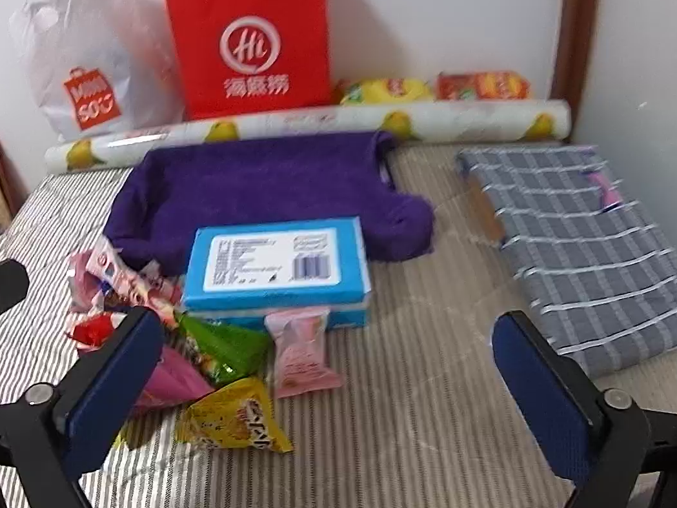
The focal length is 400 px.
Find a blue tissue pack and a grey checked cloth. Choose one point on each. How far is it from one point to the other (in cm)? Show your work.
Blue tissue pack: pixel (246, 272), depth ≈ 32.8 cm
Grey checked cloth: pixel (615, 299), depth ≈ 31.5 cm
Gap across the image ≈ 36.1 cm
Depth gap = 32.8 - 31.5 = 1.3 cm
Straight-line distance = sqrt(gap across the image^2 + depth gap^2) = sqrt(36.1^2 + 1.3^2) = 36.1 cm
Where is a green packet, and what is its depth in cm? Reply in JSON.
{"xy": [228, 354], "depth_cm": 28.8}
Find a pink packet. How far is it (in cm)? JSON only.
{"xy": [299, 330], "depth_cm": 30.6}
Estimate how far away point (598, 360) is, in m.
0.264
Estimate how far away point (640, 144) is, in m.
0.510
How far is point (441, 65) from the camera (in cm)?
69.2
